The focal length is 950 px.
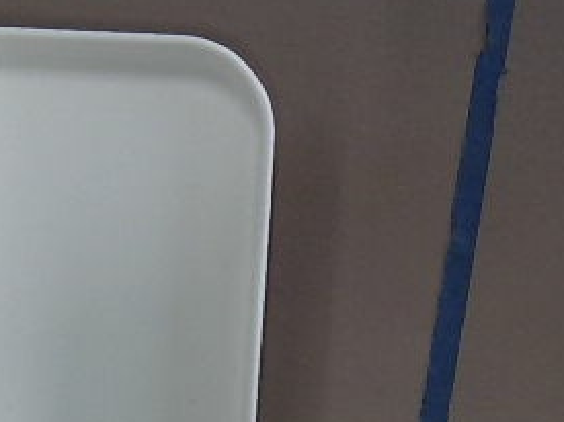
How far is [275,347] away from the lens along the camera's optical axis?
33.7 cm

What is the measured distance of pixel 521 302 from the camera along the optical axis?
32.9 centimetres

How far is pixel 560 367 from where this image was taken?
1.067 feet

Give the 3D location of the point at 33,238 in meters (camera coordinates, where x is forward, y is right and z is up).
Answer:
(0.350, -0.089, -0.010)

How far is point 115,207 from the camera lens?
0.347 metres

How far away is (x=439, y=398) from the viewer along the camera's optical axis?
32.9 centimetres

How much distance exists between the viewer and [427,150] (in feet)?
1.103

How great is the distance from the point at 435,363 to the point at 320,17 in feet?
0.425

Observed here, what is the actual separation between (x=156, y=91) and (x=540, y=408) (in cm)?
17.7

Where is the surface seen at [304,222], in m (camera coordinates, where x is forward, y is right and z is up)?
(0.339, 0.008, -0.004)

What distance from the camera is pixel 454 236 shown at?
33.3cm

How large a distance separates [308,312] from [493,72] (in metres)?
0.107

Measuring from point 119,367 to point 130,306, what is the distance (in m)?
0.023

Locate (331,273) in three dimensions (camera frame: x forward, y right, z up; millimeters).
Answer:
(337, 18, -22)

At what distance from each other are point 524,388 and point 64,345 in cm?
16.5

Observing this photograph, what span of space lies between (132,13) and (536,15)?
0.143m

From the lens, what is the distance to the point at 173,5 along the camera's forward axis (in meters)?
0.351

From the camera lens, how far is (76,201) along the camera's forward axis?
349 millimetres
